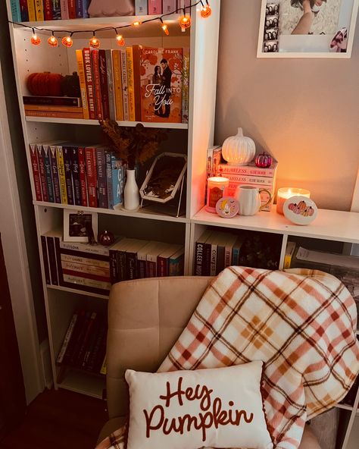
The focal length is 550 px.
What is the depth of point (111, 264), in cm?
176.4
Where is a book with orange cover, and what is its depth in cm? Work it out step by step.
Pixel: (161, 84)
Edge pixels: (160, 48), (162, 121)
Span in the image = √((162 - 160)² + (121 - 48)²) = 73 px
Real span ≈ 20.4 cm
Distance = focal length · real span / span in the image = 550 · 20.4 / 73 = 153.7 cm
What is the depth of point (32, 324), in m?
1.911
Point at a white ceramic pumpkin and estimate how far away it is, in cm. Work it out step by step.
Pixel: (238, 149)
Edge pixels: (226, 160), (251, 139)
Span in the image = √((251 - 226)² + (160 - 139)²) = 33 px
Real span ≈ 10.0 cm
Distance = focal length · real span / span in the image = 550 · 10.0 / 33 = 166.7 cm
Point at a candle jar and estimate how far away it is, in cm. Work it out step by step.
Pixel: (215, 191)
Edge pixels: (209, 211), (220, 176)
Span in the image = √((220 - 209)² + (211 - 176)²) = 37 px
Real span ≈ 11.3 cm
Distance = focal length · real span / span in the image = 550 · 11.3 / 37 = 168.0 cm
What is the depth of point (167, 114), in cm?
156.1
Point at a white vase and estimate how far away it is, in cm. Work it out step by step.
Pixel: (131, 192)
Edge pixels: (130, 170), (132, 209)
Span in the image = √((132 - 130)² + (209 - 170)²) = 39 px
Real span ≈ 12.1 cm
Distance = focal length · real span / span in the image = 550 · 12.1 / 39 = 170.6 cm
